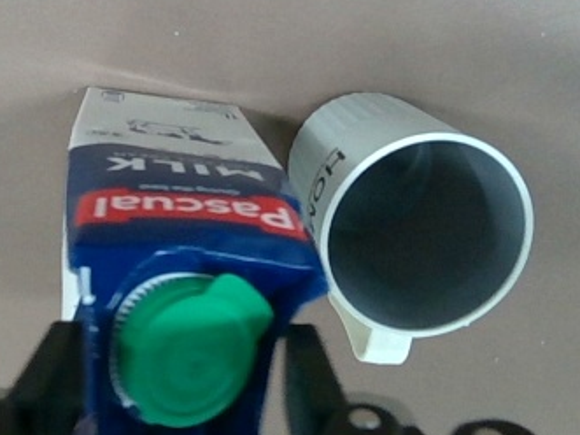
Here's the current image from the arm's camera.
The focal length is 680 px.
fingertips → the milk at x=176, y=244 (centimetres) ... 4
